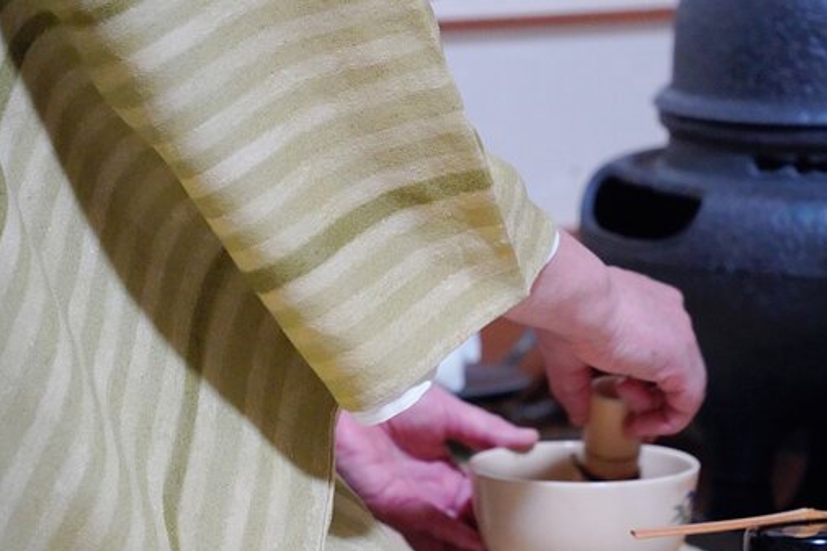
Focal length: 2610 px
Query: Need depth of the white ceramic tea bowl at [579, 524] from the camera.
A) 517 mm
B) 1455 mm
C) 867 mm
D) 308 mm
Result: B
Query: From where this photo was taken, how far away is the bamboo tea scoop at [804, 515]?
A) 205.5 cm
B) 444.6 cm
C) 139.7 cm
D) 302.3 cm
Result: C
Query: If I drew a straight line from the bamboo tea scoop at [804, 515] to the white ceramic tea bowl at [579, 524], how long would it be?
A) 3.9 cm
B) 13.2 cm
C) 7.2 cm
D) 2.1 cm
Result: B
